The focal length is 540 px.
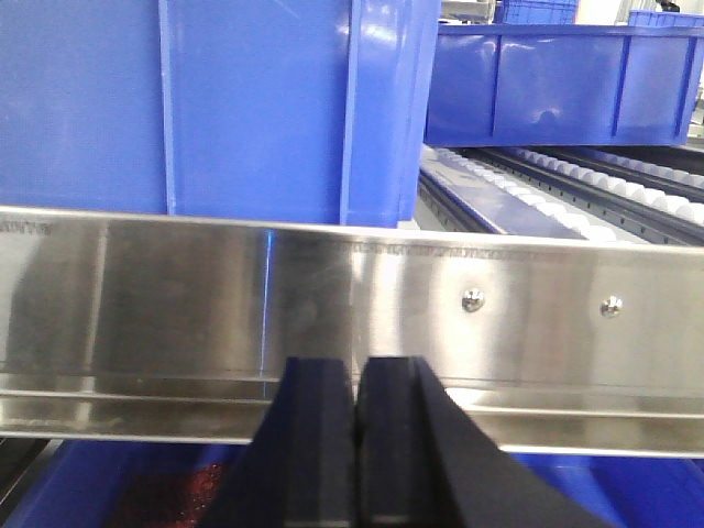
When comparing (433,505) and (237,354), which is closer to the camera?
(433,505)

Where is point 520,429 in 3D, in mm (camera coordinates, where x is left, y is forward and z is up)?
(-75, 242, -82)

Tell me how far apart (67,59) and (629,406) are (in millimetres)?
282

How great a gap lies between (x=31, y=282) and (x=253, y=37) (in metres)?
0.13

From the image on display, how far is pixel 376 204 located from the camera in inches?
9.95

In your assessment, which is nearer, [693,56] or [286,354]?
[286,354]

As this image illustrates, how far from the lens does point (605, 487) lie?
0.84 meters

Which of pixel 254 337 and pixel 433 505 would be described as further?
pixel 254 337

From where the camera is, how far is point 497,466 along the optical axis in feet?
0.24

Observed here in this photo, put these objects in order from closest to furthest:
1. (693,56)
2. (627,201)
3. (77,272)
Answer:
(77,272), (627,201), (693,56)

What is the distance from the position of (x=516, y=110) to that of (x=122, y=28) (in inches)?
26.68

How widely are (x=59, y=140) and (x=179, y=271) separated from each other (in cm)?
8.0

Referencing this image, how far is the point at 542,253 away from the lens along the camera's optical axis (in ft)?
0.72

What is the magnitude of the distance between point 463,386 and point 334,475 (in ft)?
0.57

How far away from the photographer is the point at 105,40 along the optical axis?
213 millimetres

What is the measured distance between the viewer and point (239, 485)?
0.241 ft

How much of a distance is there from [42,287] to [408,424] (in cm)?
18.0

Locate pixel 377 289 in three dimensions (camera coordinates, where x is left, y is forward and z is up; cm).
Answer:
(-1.1, 21.9, -1.8)

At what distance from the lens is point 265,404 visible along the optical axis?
0.24 metres

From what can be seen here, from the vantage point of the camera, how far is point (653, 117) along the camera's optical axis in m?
0.80

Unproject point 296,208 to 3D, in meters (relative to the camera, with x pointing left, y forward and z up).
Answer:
(0.025, 0.250, 0.017)

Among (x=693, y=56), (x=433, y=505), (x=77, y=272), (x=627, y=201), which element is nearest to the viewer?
(x=433, y=505)

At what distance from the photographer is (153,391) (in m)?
0.23
